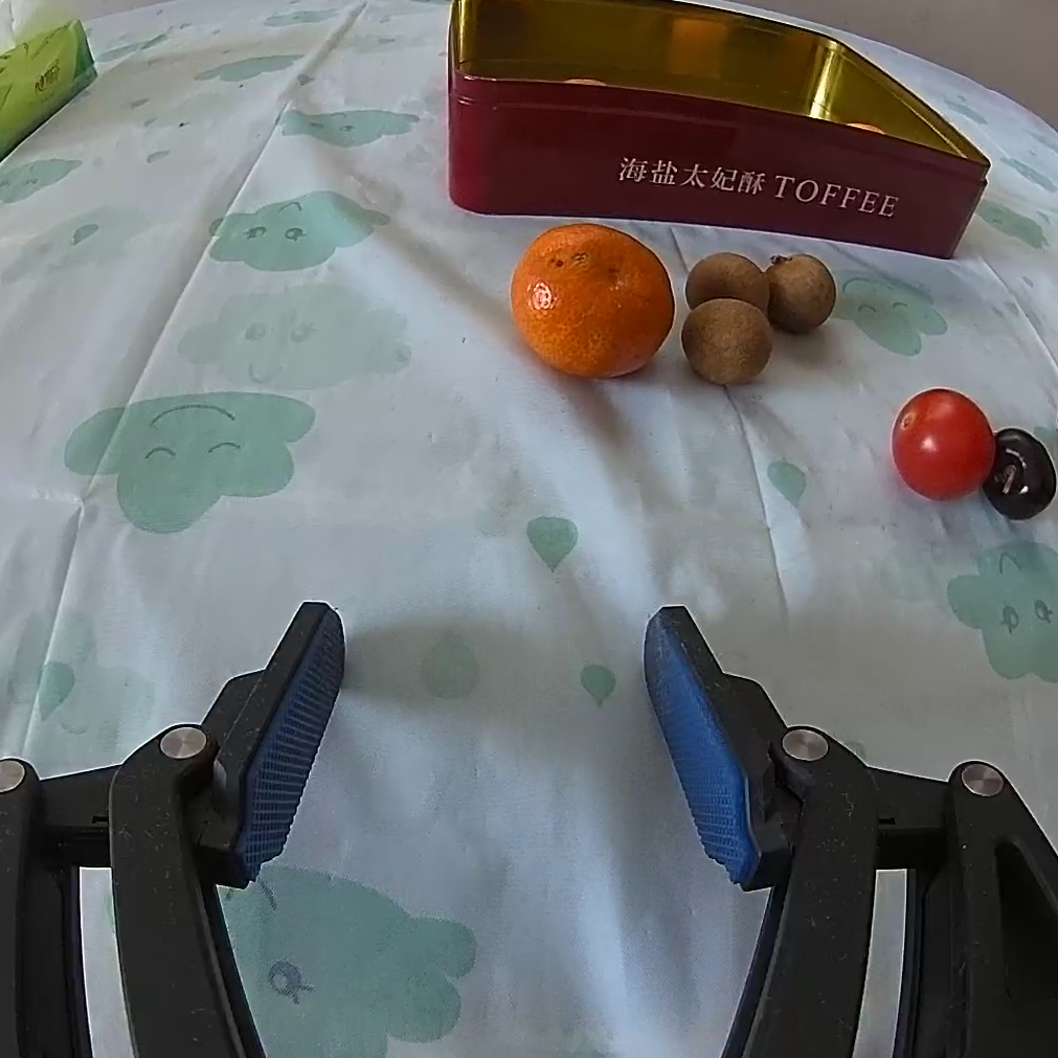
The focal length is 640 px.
To get to the orange seen at x=589, y=290 in this view, which way must the dark wrinkled fruit seen at x=1019, y=489 slide, left or right?
left
From the camera's view, to reach the dark wrinkled fruit seen at x=1019, y=489, which way must the green tissue pack travel horizontally?
right
Is the gripper opening of 2.4 centimeters too narrow to fit around the orange seen at x=589, y=290? Yes or no?
yes
